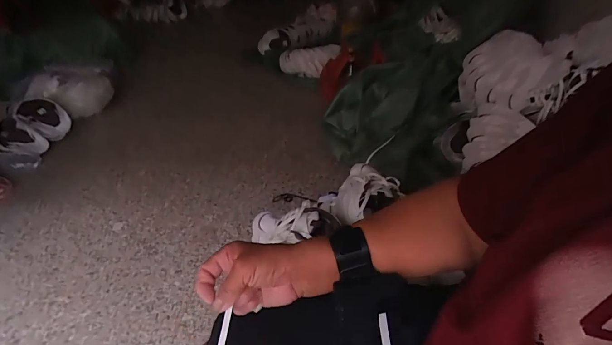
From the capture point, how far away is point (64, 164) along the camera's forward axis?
1.344 metres

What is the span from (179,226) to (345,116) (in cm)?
67.3

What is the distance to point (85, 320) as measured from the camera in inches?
32.93

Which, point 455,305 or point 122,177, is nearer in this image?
point 455,305

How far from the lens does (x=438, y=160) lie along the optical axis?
1060 millimetres

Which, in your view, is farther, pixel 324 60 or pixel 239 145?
pixel 324 60

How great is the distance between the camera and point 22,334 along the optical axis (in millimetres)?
815

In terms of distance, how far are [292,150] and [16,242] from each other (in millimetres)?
917

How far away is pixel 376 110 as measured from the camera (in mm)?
1090

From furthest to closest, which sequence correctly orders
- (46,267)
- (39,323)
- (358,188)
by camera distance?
1. (46,267)
2. (39,323)
3. (358,188)

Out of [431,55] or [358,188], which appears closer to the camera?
[358,188]

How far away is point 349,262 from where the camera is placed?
1.137 feet

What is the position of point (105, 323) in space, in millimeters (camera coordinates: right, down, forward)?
(-496, 373, 833)

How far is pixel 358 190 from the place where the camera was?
752 mm

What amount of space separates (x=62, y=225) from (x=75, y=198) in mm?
131

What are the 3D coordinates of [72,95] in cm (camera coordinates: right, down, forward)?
(-102.7, -34.0, 148.2)

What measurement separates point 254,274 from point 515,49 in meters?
0.946

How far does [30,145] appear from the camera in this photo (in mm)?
1321

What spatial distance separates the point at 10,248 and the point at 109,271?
0.348m

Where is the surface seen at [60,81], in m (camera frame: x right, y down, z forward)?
(-1.073, -0.395, 1.470)

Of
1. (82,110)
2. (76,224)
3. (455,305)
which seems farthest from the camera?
(82,110)

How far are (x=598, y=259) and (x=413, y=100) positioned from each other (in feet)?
3.151

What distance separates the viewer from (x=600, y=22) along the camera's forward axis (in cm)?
86.2
